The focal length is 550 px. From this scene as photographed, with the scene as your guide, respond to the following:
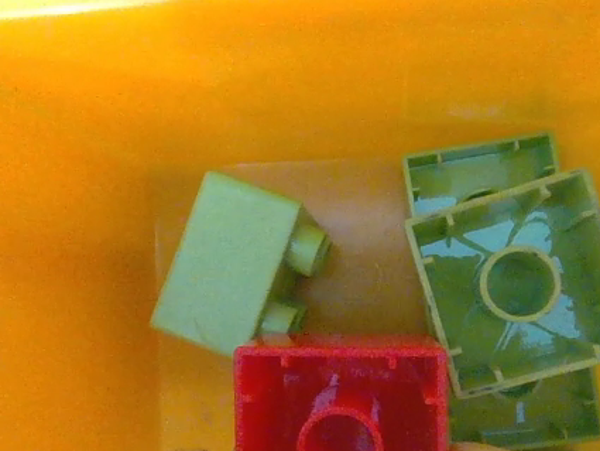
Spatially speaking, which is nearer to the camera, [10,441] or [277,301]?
[10,441]

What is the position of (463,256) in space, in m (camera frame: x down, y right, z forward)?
(0.006, 0.032, 0.106)

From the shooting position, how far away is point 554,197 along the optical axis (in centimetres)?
10.1

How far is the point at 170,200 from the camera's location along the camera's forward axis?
135mm

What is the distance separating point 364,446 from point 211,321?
0.117ft

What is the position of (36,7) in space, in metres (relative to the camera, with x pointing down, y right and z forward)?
(-0.026, -0.032, 0.070)

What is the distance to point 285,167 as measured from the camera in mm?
131

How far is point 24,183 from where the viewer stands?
9.4 centimetres

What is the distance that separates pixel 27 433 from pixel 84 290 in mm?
28

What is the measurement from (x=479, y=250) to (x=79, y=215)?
7.7 cm

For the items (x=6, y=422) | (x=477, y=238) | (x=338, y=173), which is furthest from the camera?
(x=338, y=173)

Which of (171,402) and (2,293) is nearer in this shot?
(2,293)

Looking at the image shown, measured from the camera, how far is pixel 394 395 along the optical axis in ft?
0.299

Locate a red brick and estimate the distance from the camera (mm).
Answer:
[343,448], 90 mm

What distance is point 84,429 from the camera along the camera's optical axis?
4.11 inches

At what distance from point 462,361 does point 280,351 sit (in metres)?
0.041

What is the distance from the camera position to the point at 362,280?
5.00 inches

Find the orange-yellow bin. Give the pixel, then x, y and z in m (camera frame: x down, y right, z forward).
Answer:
(13,207), at (-0.003, -0.046, 0.091)

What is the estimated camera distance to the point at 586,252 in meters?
0.099
